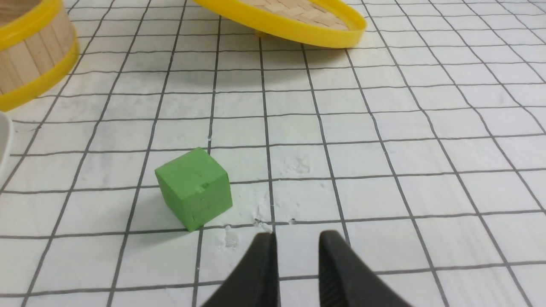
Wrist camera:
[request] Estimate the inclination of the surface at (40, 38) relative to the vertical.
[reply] 5 degrees
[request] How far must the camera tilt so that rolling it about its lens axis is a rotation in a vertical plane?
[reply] 44 degrees
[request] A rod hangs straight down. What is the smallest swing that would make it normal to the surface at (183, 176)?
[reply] 2 degrees
